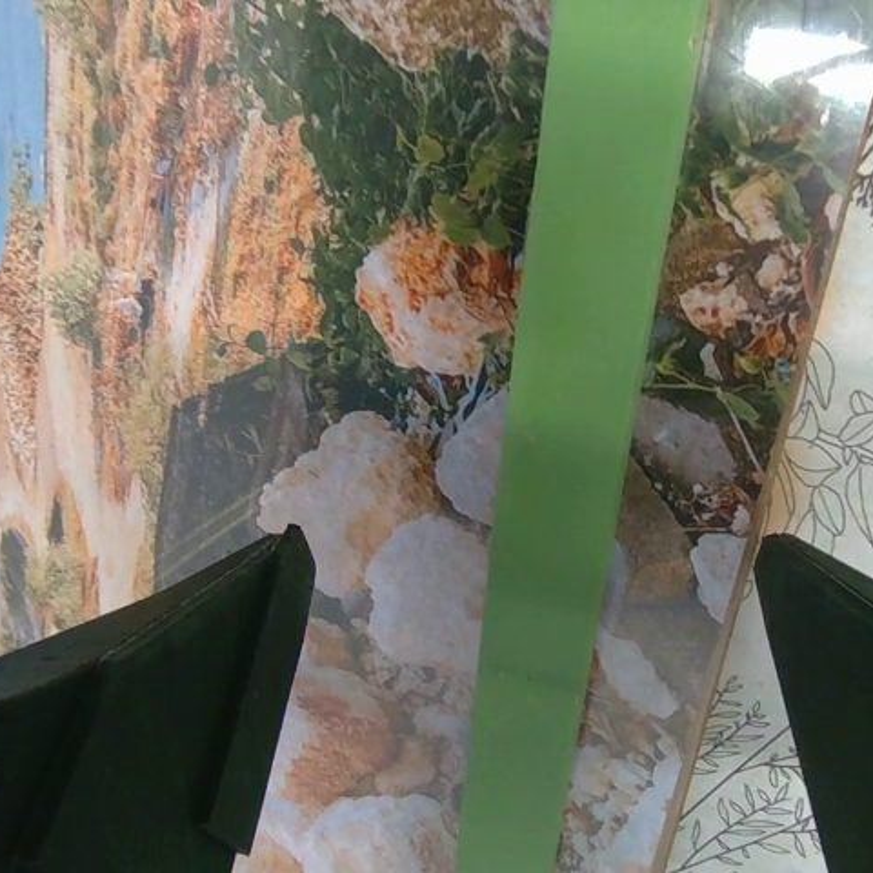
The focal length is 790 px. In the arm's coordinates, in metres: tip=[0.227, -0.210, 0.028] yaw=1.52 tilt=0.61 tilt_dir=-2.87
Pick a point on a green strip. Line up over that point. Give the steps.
Green strip: pixel (624, 55)
Spot straight below the gripper: (543, 526)
Offset right in the image ≈ 0.014 m
Offset up in the image ≈ 0.085 m
Image right, in the arm's axes = (cos(yaw), sin(yaw)) = (cos(1.52), sin(1.52)) = (0.051, 0.999)
Image up, in the arm's axes = (-sin(yaw), cos(yaw)) = (-0.999, 0.051)
Move = offset right × image right + offset up × image up = 0.014 × (0.051, 0.999) + 0.085 × (-0.999, 0.051) = (-0.084, 0.018) m
Target = tip + move = (0.227, -0.210) + (-0.084, 0.018) = (0.143, -0.192) m
Distance to move = √((-0.084)² + 0.018²) = 0.086 m
Lined up before moving (within 0.02 m)? 0.086 ≥ 0.02, so no
